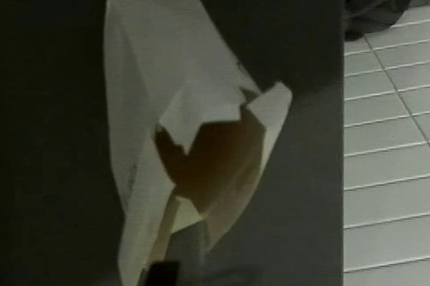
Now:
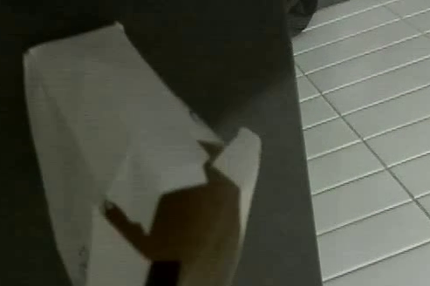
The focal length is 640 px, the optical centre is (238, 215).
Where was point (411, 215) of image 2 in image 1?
out of view
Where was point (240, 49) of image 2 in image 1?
[295, 18]
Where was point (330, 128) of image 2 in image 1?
[397, 125]
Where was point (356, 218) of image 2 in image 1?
[405, 215]
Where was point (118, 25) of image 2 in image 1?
out of view
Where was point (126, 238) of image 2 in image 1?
[159, 151]
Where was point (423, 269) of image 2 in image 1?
out of view
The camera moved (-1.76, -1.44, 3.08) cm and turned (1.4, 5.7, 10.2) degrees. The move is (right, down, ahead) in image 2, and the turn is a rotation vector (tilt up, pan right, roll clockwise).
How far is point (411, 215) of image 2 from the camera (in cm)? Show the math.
Match in image 1: out of view, so can't triangulate
Depth ≈ 80.6 cm
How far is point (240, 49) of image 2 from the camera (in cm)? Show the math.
Match in image 1: (295, 18)
Lens distortion: small
With the camera's turn undone = (295, 18) rotated by (-1.4, -5.7, -10.2) degrees = (197, 34)
Parallax in x = 197 - 240 = -43 px
Pixels from centre = 197 - 238 = -41 px
Depth = (focal length × move right - pixels from centre × move ahead) / parallax = (640 × (-1.76) - (-41) × 3.08) / (-43) = (-1126.4 - (-126.28)) / (-43) = -1000.12 / (-43) = 23.3 cm
